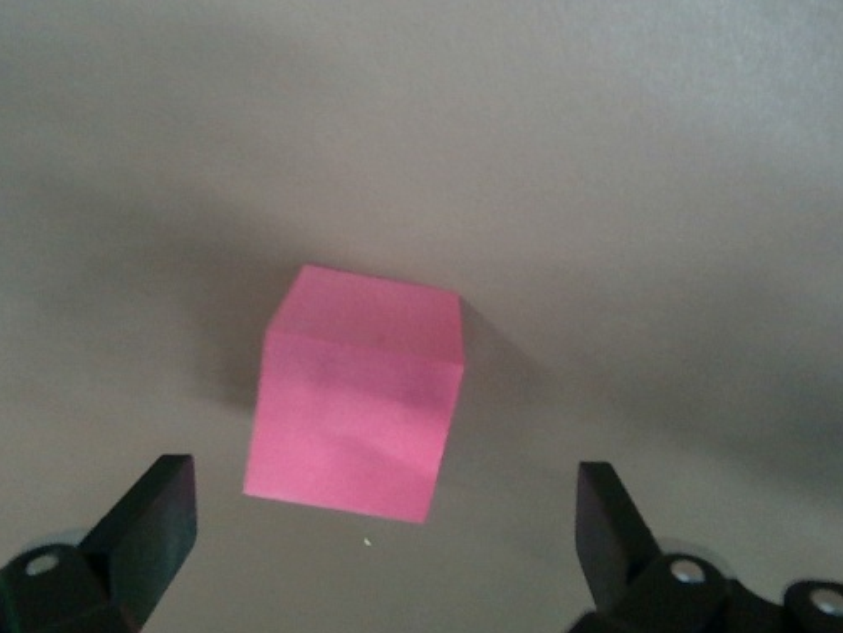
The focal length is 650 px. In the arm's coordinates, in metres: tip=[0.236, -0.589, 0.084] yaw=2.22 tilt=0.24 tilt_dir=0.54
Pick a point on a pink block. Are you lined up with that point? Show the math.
Pink block: at (358, 395)
Spot straight below the gripper: (396, 424)
Offset right in the picture ≈ -0.011 m
Offset up in the picture ≈ 0.010 m
Picture right, in the arm's axes = (cos(yaw), sin(yaw)) = (cos(2.22), sin(2.22)) = (-0.605, 0.797)
Picture up, in the arm's axes = (-sin(yaw), cos(yaw)) = (-0.797, -0.605)
Move = offset right * picture right + offset up * picture up = -0.011 * (-0.605, 0.797) + 0.010 * (-0.797, -0.605) = (-0.001, -0.015) m
New position = tip + move = (0.236, -0.589) + (-0.001, -0.015) = (0.235, -0.604) m
Length of the move = sqrt((-0.001)^2 + (-0.015)^2) = 0.015 m
Lined up (within 0.02 m)? 0.015 < 0.02, so yes
